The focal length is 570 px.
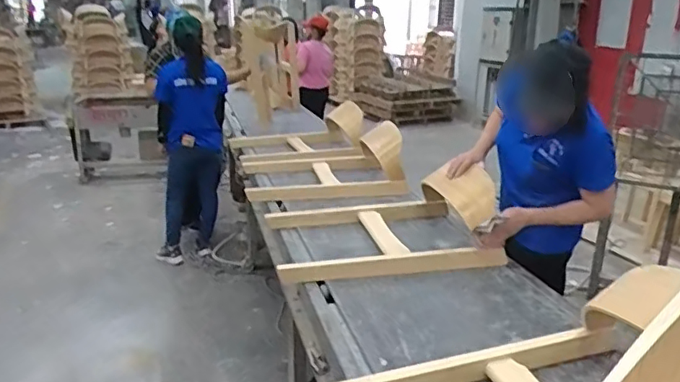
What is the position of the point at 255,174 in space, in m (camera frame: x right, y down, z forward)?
(-0.417, -0.083, 2.814)

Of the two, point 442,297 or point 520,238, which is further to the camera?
point 520,238

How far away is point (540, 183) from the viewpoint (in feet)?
5.819

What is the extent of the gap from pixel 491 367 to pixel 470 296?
364mm

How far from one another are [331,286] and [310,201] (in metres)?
0.765

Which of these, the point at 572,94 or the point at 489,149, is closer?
the point at 572,94

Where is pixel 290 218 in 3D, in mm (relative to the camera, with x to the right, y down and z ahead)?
(-186, 102, 2160)

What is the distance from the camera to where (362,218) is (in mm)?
2108

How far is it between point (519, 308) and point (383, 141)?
113.1cm

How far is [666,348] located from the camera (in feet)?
1.065

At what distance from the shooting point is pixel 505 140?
6.132 feet

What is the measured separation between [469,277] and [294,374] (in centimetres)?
85.0

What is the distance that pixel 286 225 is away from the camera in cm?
216.0

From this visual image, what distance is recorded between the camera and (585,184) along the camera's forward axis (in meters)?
1.700

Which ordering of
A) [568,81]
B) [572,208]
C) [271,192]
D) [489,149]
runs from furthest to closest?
1. [271,192]
2. [489,149]
3. [572,208]
4. [568,81]

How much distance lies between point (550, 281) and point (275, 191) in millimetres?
1116

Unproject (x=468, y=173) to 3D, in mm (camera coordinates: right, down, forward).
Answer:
(425, -58, 1891)

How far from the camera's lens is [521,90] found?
1696 millimetres

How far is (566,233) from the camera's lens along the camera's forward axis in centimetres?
182.9

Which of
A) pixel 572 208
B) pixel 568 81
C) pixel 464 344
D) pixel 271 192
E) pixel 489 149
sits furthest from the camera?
pixel 271 192

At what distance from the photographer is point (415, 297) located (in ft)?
5.308

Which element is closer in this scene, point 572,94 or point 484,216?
point 572,94

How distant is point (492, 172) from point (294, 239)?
75.7 centimetres
